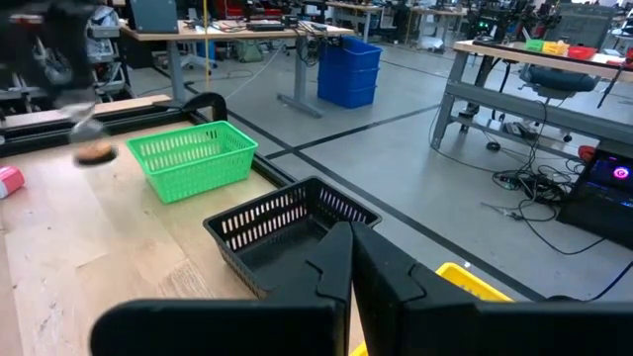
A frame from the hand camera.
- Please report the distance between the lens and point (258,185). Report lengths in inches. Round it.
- 19 in
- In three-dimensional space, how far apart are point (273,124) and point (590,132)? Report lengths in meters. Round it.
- 2.24 m
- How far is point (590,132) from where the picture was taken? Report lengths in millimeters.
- 1884 mm
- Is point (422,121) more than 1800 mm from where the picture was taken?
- Yep
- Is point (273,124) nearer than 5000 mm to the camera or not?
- Yep
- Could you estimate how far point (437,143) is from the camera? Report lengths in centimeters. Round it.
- 266 cm
